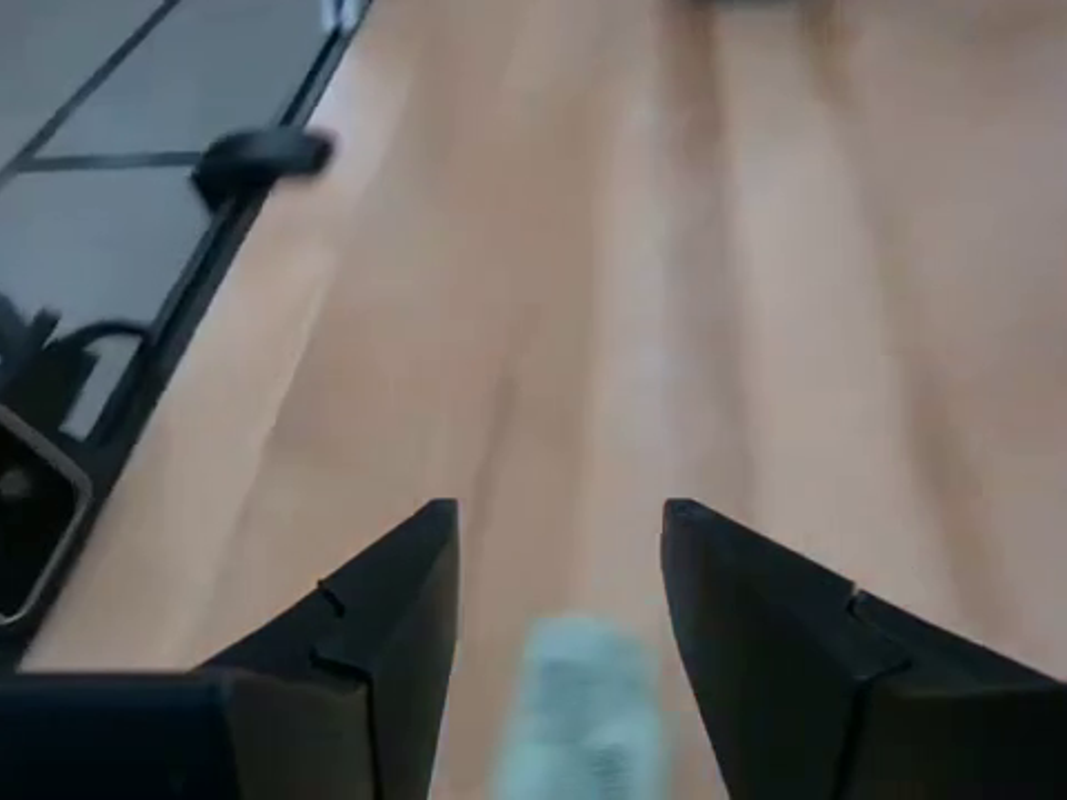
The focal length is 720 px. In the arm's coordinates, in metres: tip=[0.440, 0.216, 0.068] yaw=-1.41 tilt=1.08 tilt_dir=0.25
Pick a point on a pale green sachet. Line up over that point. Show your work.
Pale green sachet: pixel (579, 690)
Going straight down, the gripper lands at: (585, 674)
Error right in the image ≈ -0.001 m
Error up in the image ≈ -0.003 m
Image right, in the arm's axes = (cos(yaw), sin(yaw)) = (cos(-1.41), sin(-1.41)) = (0.160, -0.987)
Image up, in the arm's axes = (-sin(yaw), cos(yaw)) = (0.987, 0.160)
Move = error right · image right + error up · image up = -0.001 · (0.160, -0.987) + (-0.003) · (0.987, 0.160) = (-0.003, 0.001) m
Target = tip + move = (0.440, 0.216) + (-0.003, 0.001) = (0.437, 0.217) m
Length of the move = √((-0.003)² + 0.001²) = 0.003 m
Lined up already (within 0.02 m)? 0.003 < 0.02, so yes
